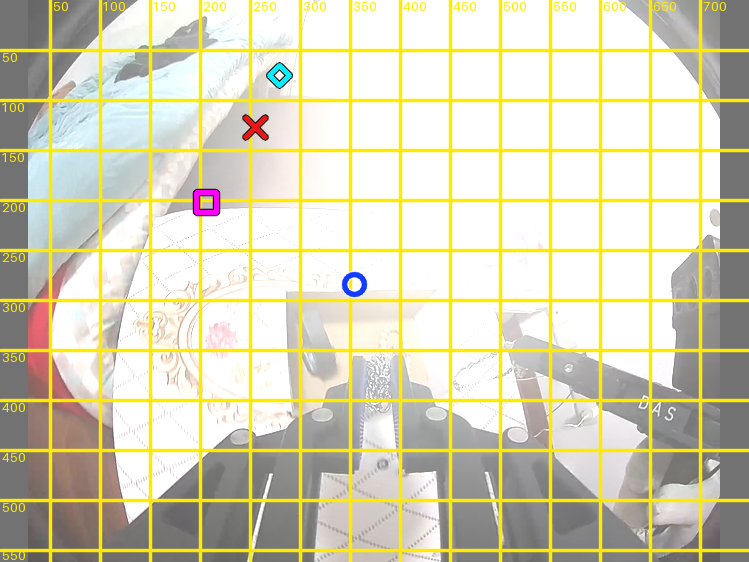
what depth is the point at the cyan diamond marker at 141.6 cm
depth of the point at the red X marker 125.3 cm
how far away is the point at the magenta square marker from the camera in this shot 89.8 cm
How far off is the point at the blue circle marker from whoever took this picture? 36.5 cm
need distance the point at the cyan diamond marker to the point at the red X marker 68.9 cm
